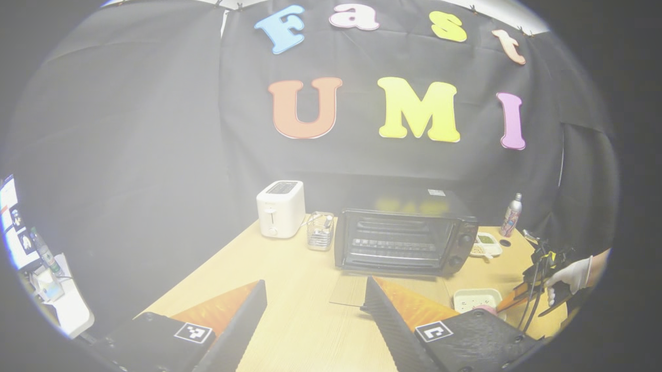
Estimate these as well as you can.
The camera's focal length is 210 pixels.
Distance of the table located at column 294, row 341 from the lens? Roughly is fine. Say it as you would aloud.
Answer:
Twenty-seven centimetres
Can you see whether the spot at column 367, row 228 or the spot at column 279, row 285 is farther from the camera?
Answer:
The spot at column 367, row 228
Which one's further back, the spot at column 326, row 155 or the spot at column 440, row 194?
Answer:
The spot at column 326, row 155
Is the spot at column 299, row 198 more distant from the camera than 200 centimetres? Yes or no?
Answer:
No
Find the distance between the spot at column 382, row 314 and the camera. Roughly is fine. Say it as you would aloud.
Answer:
Ten centimetres
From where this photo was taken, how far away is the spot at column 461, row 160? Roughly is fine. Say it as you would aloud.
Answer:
Seventy-one centimetres
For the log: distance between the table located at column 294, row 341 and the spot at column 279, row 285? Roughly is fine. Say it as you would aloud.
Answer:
Eighteen centimetres
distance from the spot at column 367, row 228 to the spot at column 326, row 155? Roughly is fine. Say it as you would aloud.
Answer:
Thirty-six centimetres
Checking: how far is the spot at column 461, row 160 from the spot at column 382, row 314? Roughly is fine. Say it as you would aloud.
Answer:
Eighty-one centimetres
